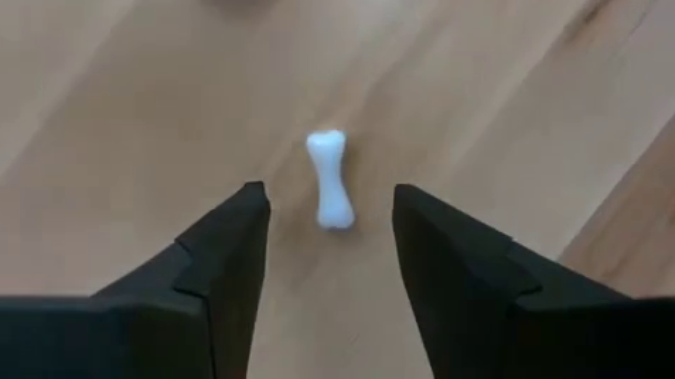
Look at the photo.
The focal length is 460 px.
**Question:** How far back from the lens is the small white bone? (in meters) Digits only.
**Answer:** 0.118

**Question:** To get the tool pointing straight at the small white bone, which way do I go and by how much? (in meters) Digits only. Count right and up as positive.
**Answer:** (-0.001, +0.003)

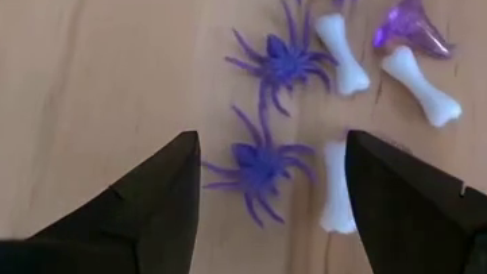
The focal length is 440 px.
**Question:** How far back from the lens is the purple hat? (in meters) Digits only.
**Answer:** 0.131

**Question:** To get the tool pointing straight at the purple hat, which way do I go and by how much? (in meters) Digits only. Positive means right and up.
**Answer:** (+0.042, +0.022)

